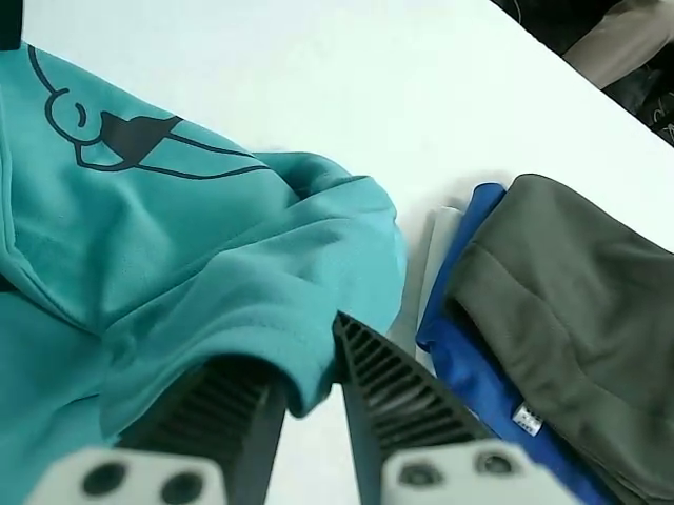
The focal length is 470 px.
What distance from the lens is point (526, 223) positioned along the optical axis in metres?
0.261

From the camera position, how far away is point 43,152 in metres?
0.201

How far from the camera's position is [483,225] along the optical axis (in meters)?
0.252

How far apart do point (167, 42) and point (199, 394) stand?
22.6 cm

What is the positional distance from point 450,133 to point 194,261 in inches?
7.93

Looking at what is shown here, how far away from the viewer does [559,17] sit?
1624 mm

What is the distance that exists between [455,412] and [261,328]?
48 millimetres

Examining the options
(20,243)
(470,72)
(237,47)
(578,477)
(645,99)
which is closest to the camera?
(20,243)

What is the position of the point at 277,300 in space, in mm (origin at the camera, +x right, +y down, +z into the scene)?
(-18, 12, 121)

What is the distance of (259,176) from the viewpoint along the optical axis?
22.4 centimetres

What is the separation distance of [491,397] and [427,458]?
15.5cm

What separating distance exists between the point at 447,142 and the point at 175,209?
188 millimetres

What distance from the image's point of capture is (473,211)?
0.275 meters

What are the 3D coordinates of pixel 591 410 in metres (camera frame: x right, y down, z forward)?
(0.113, 0.073, 0.220)

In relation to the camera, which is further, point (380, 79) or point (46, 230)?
point (380, 79)

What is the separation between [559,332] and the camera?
229 millimetres

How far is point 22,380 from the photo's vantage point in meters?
0.173

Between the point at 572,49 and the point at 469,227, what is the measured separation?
1.115m

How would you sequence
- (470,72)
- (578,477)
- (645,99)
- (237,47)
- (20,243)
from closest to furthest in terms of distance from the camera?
(20,243), (578,477), (237,47), (470,72), (645,99)

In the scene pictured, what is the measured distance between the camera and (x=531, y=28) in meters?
1.583

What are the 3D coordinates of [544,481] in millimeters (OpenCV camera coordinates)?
(30, 35, 72)

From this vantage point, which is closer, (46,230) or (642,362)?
(46,230)

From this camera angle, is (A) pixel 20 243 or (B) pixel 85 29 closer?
(A) pixel 20 243
